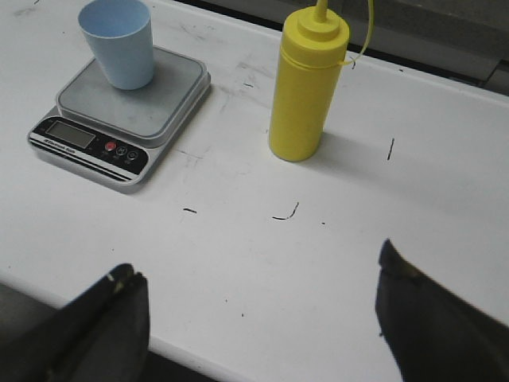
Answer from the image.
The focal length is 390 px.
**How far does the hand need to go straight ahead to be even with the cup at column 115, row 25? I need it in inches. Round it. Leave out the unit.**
15

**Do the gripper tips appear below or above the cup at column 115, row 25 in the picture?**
below

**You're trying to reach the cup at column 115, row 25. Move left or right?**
left

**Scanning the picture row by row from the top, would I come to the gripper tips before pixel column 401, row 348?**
yes

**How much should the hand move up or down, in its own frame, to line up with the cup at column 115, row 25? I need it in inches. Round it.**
3 up

